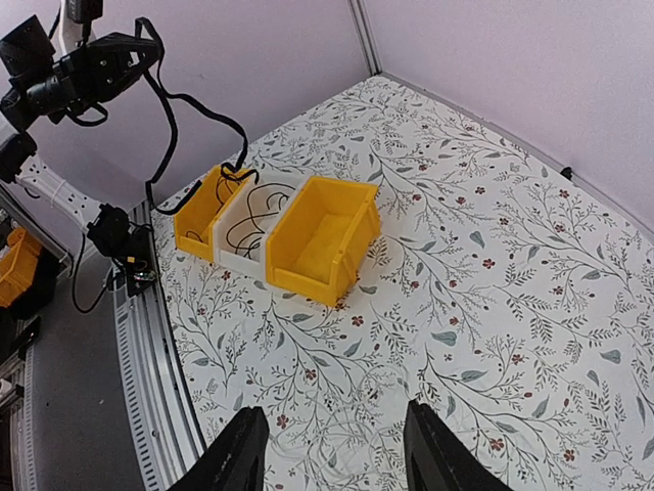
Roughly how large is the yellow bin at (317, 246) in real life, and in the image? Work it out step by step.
Real span ≈ 18.0 cm
Opposite edges: (296, 291), (350, 182)
Apparent span = √((350 − 296)² + (291 − 182)²) = 122 px
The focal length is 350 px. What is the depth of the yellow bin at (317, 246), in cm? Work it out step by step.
Depth = focal length × real span / apparent span = 350 × 18.0 / 122 = 51.6 cm
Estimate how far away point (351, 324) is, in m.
0.466
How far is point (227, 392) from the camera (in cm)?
45.4
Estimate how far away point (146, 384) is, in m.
0.498
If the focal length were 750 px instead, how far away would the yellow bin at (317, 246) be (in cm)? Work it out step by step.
Depth = focal length × real span / apparent span = 750 × 18.0 / 122 = 110.7 cm
